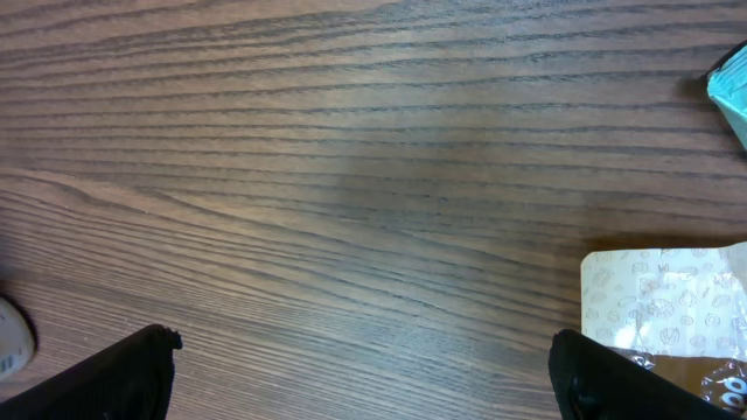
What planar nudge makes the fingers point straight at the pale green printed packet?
right: 12.6 cm, up: 5.7 cm
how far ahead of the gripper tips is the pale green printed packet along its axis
~6.9 cm
